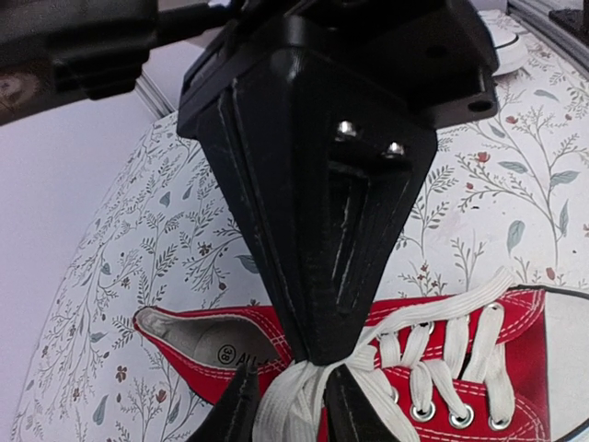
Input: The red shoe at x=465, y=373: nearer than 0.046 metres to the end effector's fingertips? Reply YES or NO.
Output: NO.
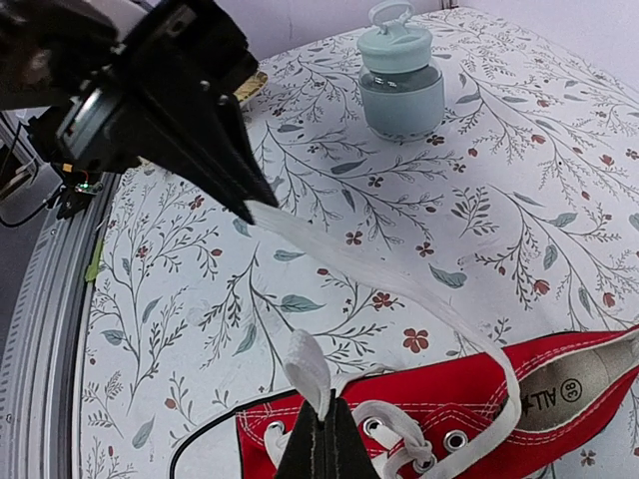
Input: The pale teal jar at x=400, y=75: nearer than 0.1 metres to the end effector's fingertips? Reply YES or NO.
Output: NO.
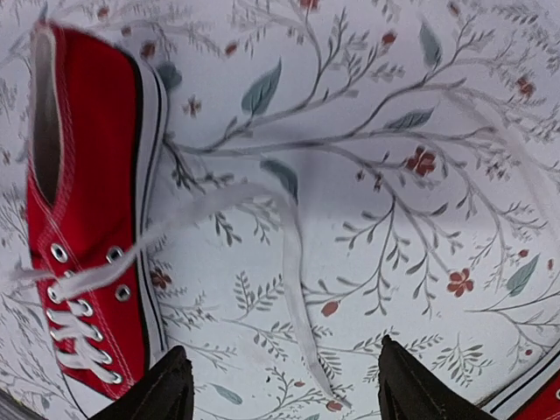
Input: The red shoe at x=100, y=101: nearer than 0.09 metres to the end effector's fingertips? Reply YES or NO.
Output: NO.
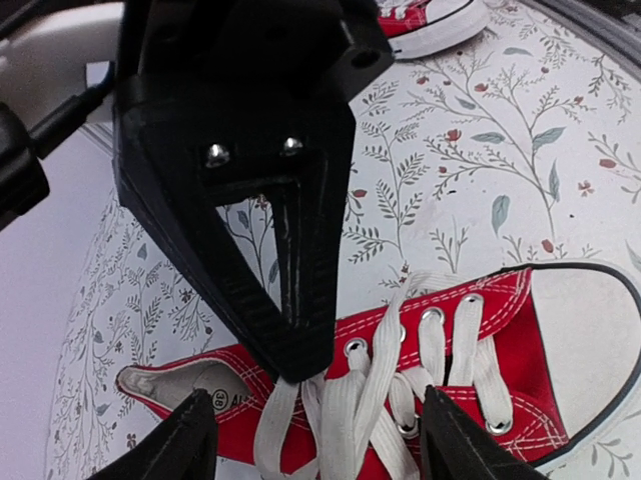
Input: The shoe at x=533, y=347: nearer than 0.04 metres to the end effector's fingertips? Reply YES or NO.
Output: NO.
